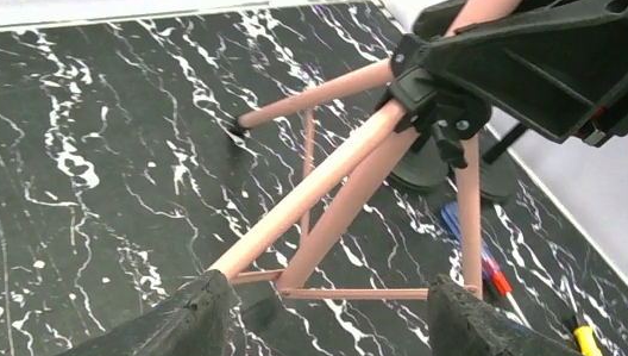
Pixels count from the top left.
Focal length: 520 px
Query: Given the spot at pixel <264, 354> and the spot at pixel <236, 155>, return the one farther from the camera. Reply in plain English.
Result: The spot at pixel <236, 155> is farther.
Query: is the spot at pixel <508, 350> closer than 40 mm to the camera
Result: No
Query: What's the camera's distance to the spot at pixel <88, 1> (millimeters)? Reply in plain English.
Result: Maybe 582 mm.
